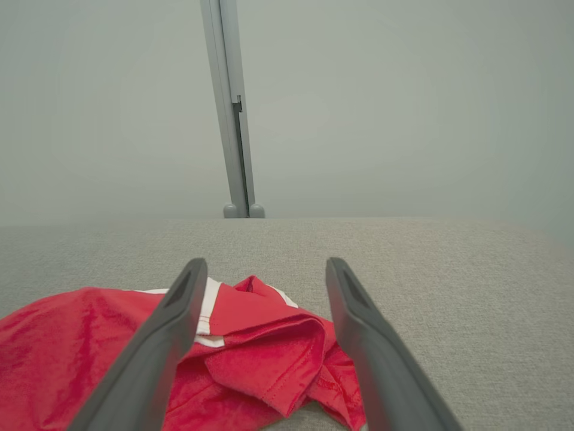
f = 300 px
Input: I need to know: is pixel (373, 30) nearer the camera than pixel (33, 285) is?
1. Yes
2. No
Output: 2. No
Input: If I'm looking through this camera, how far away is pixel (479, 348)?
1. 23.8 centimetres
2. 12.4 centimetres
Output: 1. 23.8 centimetres
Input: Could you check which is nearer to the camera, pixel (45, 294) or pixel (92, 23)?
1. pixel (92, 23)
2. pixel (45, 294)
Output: 2. pixel (45, 294)
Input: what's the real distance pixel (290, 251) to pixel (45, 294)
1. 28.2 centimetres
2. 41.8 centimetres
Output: 1. 28.2 centimetres
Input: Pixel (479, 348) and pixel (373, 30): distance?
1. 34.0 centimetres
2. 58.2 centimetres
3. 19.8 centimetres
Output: 2. 58.2 centimetres
